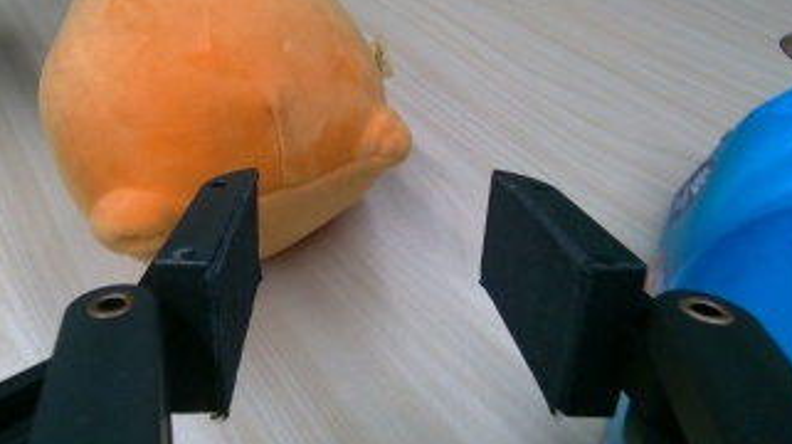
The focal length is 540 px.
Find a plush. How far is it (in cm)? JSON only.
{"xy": [213, 77], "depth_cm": 16.4}
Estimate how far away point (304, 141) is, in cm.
17.1
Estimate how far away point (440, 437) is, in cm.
17.4
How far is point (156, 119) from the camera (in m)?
0.161
